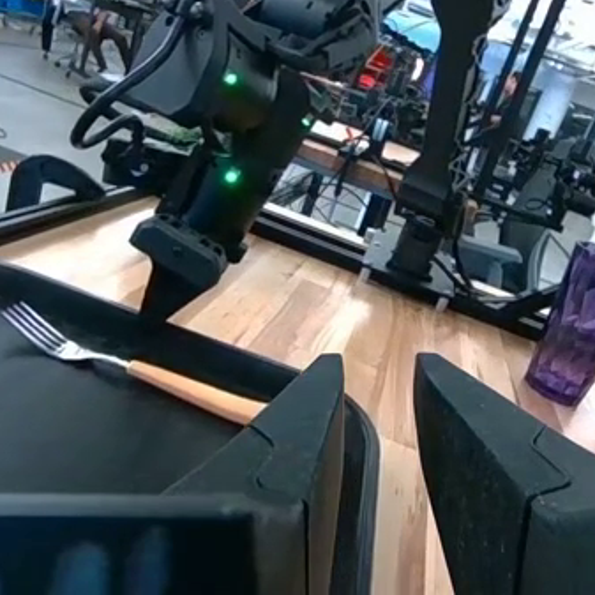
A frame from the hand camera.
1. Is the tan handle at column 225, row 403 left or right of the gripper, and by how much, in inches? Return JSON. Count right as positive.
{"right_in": -3.3}
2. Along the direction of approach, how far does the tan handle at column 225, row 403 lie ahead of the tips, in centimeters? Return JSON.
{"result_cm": 24.0}
